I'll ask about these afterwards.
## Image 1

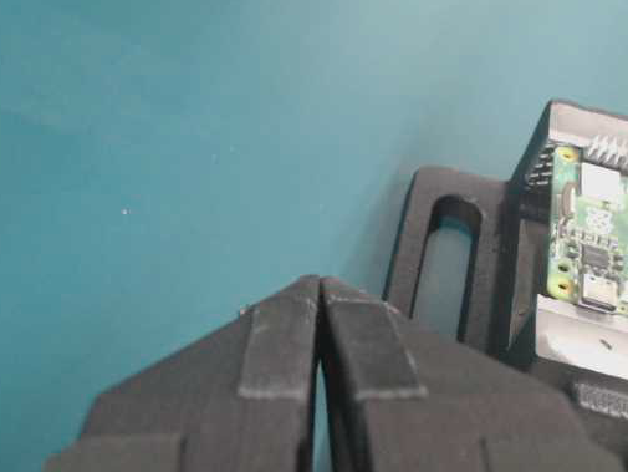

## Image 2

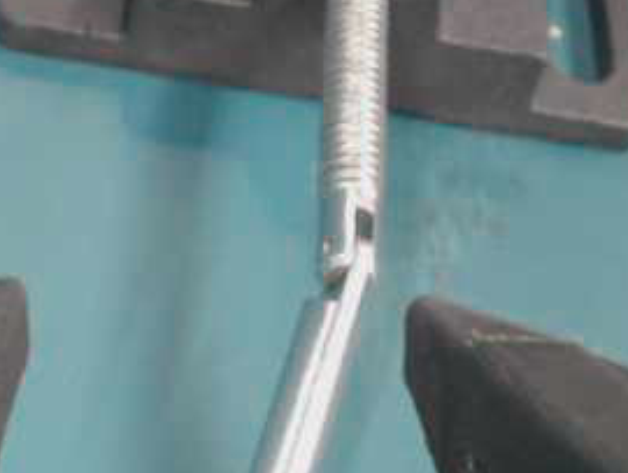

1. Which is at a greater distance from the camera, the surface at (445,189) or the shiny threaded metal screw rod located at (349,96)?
the surface at (445,189)
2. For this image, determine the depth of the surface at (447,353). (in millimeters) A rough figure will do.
133 mm
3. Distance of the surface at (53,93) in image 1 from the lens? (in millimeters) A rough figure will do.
274 mm
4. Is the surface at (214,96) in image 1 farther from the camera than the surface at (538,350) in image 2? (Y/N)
Y
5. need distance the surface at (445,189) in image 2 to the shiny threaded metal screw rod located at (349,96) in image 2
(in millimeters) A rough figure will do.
58 mm
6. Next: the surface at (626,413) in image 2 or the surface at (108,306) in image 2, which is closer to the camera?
the surface at (626,413) in image 2
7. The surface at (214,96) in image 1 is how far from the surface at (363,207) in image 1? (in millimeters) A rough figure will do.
70 mm
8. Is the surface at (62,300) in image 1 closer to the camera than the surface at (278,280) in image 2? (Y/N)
Y
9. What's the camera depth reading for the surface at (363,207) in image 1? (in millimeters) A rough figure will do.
262 mm
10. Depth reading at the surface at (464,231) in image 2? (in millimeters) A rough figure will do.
337 mm
